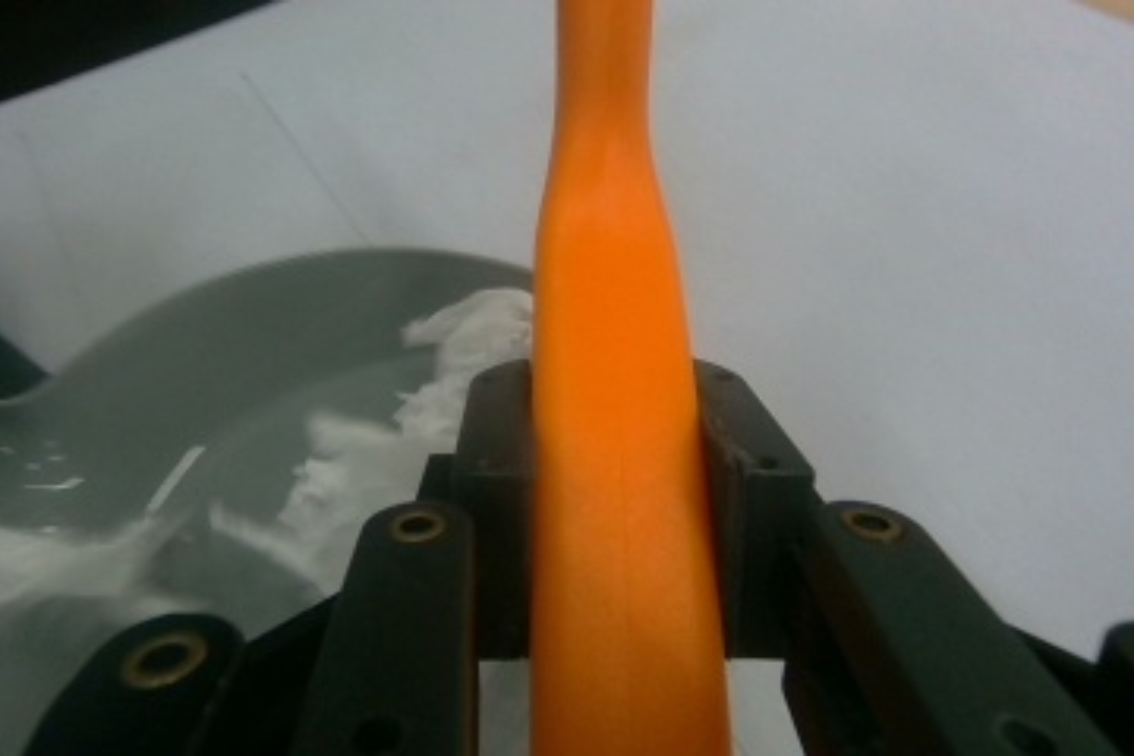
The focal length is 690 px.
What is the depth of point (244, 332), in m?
0.188
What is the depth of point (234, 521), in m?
0.180
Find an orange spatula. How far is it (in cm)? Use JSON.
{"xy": [628, 631], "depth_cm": 7.5}
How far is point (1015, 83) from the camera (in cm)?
25.1
